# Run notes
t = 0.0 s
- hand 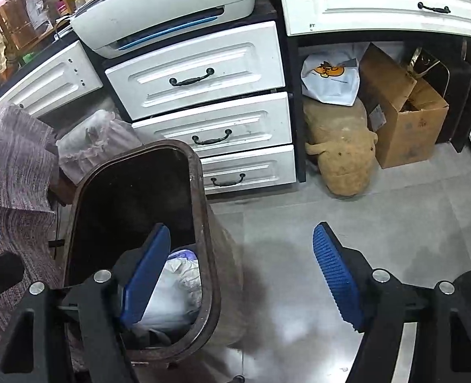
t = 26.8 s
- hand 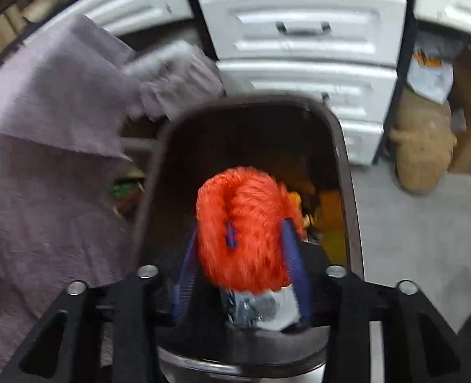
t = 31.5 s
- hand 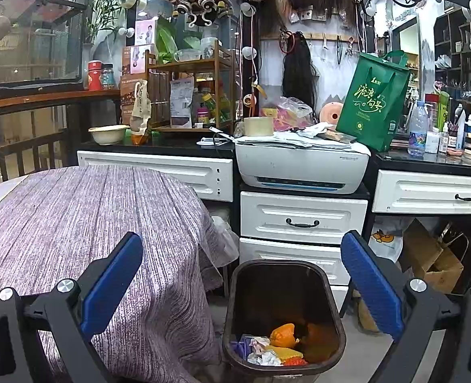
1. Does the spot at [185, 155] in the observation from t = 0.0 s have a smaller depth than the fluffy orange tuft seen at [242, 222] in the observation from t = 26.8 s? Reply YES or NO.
NO
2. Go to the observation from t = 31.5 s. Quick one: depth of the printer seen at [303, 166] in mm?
707
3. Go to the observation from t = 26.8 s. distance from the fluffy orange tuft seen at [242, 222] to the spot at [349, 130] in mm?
604
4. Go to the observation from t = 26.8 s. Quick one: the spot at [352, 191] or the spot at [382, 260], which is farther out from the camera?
spot at [382, 260]
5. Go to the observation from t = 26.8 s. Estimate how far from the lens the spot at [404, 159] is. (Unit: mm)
613
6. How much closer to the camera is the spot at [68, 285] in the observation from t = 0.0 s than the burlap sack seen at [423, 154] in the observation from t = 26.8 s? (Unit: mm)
299
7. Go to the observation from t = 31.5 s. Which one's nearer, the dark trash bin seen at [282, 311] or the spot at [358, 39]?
dark trash bin seen at [282, 311]
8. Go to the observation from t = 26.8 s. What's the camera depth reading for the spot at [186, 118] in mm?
301
